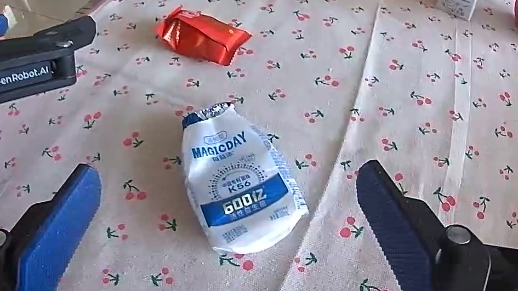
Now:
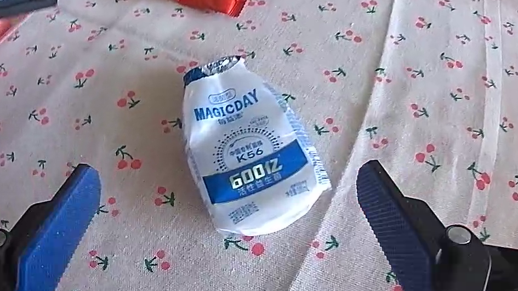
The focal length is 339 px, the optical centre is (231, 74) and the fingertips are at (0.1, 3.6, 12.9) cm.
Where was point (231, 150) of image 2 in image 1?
[224, 182]
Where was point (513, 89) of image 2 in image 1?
[480, 120]
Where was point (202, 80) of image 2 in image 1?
[198, 123]
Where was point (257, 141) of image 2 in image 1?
[245, 175]
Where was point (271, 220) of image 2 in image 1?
[258, 239]
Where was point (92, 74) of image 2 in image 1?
[99, 116]
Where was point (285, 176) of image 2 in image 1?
[269, 203]
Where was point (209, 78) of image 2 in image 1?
[204, 122]
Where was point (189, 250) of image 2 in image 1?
[190, 267]
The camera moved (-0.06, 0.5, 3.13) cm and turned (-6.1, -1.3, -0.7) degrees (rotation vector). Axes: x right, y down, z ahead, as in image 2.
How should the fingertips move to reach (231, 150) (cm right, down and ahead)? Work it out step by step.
In image 1: (224, 182)
Lens distortion: small
With the camera's turn undone = (224, 182) rotated by (6.1, 1.3, 0.7) degrees = (231, 143)
Parallax in y = 143 - 150 = -7 px, too small to triangulate
Depth by eye ~ 15.1 cm
Right of the camera = (x - centre x) * depth / focal length = (231 - 231) * 15.1 / 339 = 0.0 cm
Down from the camera = (y - centre y) * depth / focal length = (150 - 74) * 15.1 / 339 = 3.4 cm
From the fingertips = (right, down, depth) - fingertips = (0.0, 3.4, 15.1) - (0.1, 3.6, 12.9) = (-0.1, -0.2, 2.2) cm
Would the fingertips close on that exact spot? no
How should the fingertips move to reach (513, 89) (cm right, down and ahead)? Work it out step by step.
In image 1: (480, 120)
Lens distortion: too large to triangulate
Depth by eye ~ 17.6 cm
Right of the camera ~ 19.8 cm
Down from the camera ~ 1.1 cm
From the fingertips = (right, down, depth) - fingertips = (19.8, 1.1, 17.6) - (0.1, 3.6, 12.9) = (19.7, -2.5, 4.7) cm
Would the fingertips close on that exact spot? no
